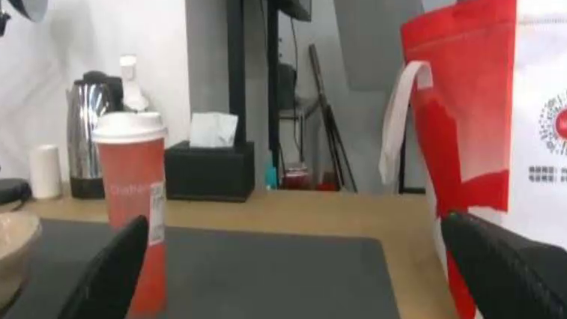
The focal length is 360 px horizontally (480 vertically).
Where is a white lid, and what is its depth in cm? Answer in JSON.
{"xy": [117, 127], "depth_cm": 42.0}
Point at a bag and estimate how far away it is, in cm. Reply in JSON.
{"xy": [511, 77], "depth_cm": 34.3}
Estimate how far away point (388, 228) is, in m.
0.735
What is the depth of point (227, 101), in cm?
123.3
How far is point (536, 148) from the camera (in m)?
0.335
